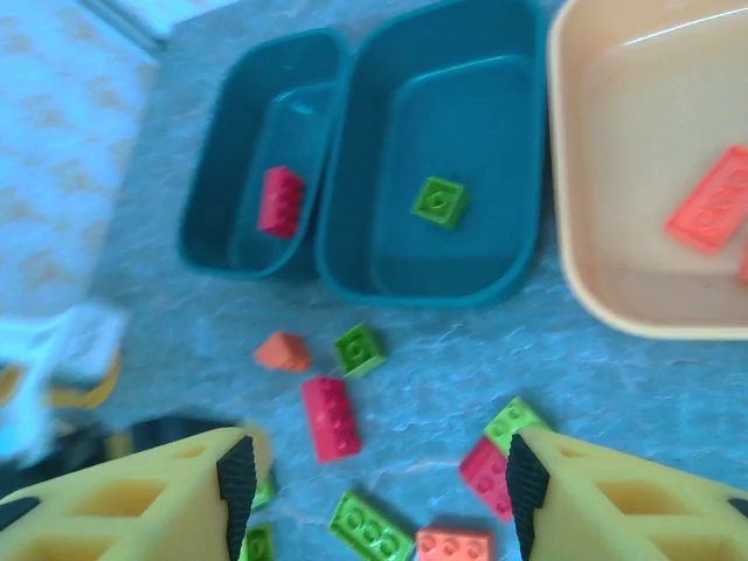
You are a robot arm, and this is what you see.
Input: Suppose the green lego at <442, 199> stays put and the red lego at <329, 406> is blown toward it. Would the red lego at <329, 406> drift to the right in the photo? Return JSON.
Output: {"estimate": "yes"}
Input: Pushing the green lego at <442, 199> over toward the red lego at <329, 406>: left or right, camera view? Return JSON.
Output: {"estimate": "left"}
